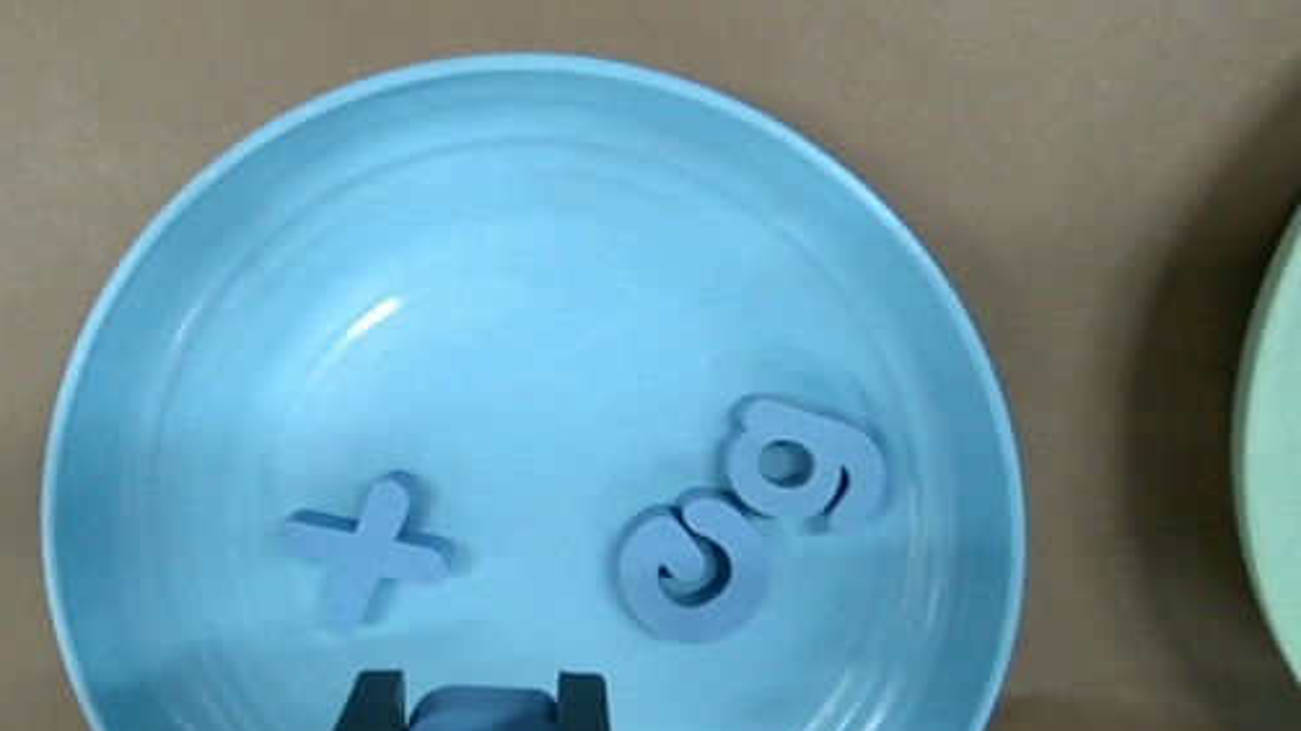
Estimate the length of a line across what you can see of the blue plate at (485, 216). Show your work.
Real size ≈ 19.5 cm
Opposite edges: (68, 675), (977, 338)
Size in pixels = √((977 − 68)² + (675 − 338)²) = 969 px
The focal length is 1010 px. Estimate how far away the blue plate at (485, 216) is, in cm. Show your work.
Distance from the camera = focal length × real size / size in pixels = 1010 × 19.5 / 969 = 20.3 cm
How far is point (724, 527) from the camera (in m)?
0.214
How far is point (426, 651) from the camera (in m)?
0.229
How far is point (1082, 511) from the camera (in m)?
0.218
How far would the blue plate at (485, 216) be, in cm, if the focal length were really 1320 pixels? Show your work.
Distance from the camera = focal length × real size / size in pixels = 1320 × 19.5 / 969 = 26.6 cm
